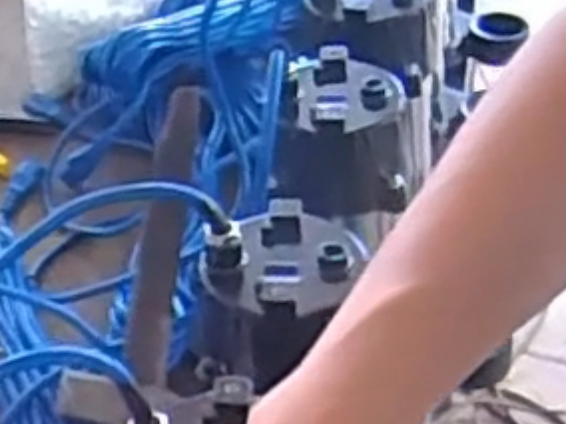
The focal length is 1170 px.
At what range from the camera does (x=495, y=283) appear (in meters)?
0.46

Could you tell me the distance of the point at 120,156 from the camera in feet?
3.50

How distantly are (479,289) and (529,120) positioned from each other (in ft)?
0.22

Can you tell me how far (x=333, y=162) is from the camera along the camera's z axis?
2.351 ft

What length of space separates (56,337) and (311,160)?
25.5cm

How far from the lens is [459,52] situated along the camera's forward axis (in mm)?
1202

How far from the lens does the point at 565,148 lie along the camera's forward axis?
0.46 m

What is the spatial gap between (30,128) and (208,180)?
243 millimetres

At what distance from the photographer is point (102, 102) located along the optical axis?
3.520 feet

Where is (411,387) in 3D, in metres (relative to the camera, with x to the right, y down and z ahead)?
(0.045, 0.063, 0.444)

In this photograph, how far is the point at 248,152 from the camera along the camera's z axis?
0.98 meters

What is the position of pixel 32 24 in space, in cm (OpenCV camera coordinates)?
(-24.9, -18.7, 114.6)

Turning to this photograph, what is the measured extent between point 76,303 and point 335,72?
26.5 cm

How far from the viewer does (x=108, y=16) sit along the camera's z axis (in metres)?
1.16

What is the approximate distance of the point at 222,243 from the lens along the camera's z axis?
0.60 metres

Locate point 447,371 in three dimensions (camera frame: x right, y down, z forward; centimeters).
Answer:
(5.8, 5.7, 45.0)
